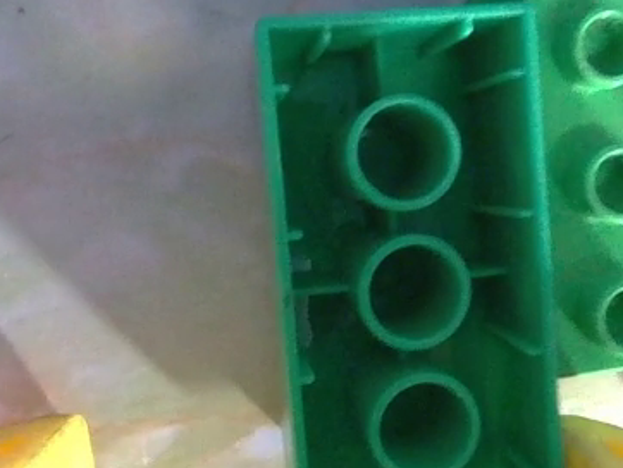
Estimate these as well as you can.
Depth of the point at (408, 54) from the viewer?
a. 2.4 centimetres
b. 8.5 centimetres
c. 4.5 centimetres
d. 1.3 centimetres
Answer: b
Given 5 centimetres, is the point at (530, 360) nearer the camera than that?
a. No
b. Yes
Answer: a
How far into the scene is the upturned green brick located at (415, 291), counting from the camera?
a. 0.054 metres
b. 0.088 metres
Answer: b
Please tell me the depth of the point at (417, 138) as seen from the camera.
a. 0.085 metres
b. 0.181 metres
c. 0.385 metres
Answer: a
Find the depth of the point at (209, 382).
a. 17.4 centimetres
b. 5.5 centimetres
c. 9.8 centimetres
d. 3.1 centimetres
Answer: c
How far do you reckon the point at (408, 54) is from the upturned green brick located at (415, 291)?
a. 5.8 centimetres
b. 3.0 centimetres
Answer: b
